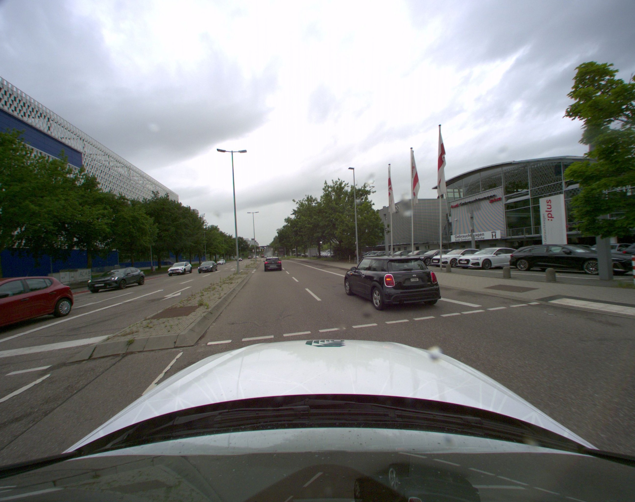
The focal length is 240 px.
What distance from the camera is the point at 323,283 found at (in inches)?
493

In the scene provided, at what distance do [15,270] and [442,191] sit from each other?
185 feet

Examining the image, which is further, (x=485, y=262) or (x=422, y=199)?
(x=422, y=199)

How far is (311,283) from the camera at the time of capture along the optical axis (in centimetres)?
1286

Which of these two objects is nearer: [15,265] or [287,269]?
[287,269]

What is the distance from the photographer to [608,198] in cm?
725

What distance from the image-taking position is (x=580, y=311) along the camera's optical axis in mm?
5203

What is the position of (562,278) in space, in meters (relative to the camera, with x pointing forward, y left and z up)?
(9.40, -9.50, -1.12)

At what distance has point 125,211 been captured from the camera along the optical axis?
31.9 metres

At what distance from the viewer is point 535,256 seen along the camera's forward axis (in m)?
12.9

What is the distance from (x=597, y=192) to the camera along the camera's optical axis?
7256 millimetres

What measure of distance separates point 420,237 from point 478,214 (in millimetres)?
17217

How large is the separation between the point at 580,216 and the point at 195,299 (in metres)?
13.1

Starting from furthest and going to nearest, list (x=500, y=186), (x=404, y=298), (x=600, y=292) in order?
(x=500, y=186) > (x=600, y=292) > (x=404, y=298)

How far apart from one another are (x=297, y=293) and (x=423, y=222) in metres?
47.1

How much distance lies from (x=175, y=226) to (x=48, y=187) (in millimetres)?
29948

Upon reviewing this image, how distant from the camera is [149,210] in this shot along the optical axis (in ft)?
149

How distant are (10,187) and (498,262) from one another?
114 feet

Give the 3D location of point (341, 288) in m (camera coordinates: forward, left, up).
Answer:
(10.50, -0.87, -1.69)

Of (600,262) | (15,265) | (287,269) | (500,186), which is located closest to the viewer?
(600,262)

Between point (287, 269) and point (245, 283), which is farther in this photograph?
point (287, 269)

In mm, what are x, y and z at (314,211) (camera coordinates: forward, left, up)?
(35435, 1096, 5586)

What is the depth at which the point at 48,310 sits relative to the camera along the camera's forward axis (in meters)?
7.56
